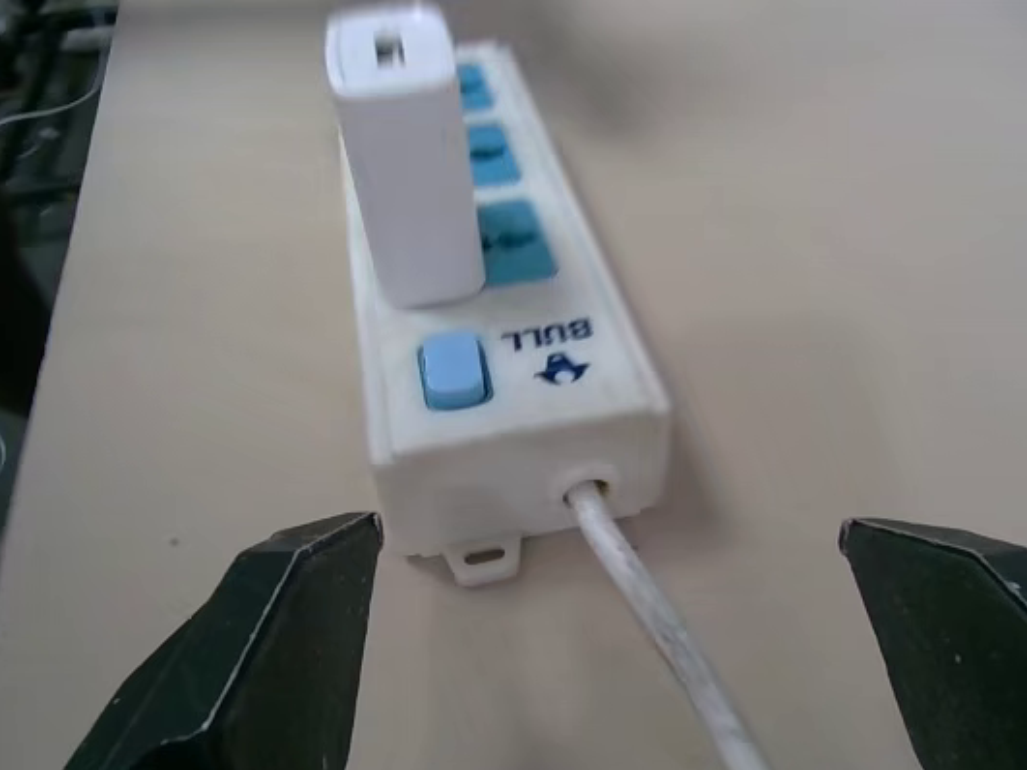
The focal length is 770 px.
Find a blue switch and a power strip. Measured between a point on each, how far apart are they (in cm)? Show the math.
Blue switch: pixel (449, 368), depth ≈ 13.8 cm
Power strip: pixel (507, 368), depth ≈ 14.2 cm
Offset in the image plane ≈ 1.0 cm
Depth offset = 14.2 - 13.8 = 0.4 cm
Total distance = √(offset in the image plane² + depth offset²) = √(1.0² + 0.4²) = 1.1 cm
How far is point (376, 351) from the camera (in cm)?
14.8
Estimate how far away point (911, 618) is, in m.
0.09
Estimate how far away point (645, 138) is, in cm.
26.1
